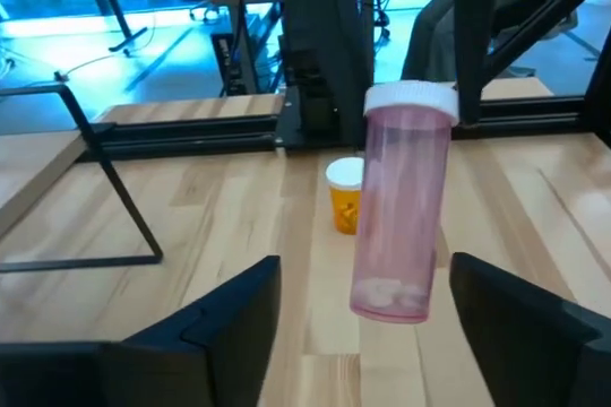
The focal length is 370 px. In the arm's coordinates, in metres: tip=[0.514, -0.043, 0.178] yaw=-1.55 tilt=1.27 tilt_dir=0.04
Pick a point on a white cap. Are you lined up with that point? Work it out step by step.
White cap: at (412, 100)
Going straight down, the gripper lands at: (365, 270)
Gap right in the image ≈ 0.014 m
Gap up in the image ≈ 0.016 m
Image right, in the arm's axes = (cos(yaw), sin(yaw)) = (cos(-1.55), sin(-1.55)) = (0.021, -1.000)
Image up, in the arm's axes = (-sin(yaw), cos(yaw)) = (1.000, 0.021)
Move = gap right × image right + gap up × image up = 0.014 × (0.021, -1.000) + 0.016 × (1.000, 0.021) = (0.016, -0.014) m
Target = tip + move = (0.514, -0.043) + (0.016, -0.014) = (0.530, -0.057) m
Length of the move = √(0.016² + (-0.014)²) = 0.021 m
Lined up (within 0.02 m)? 0.021 ≥ 0.02, so no
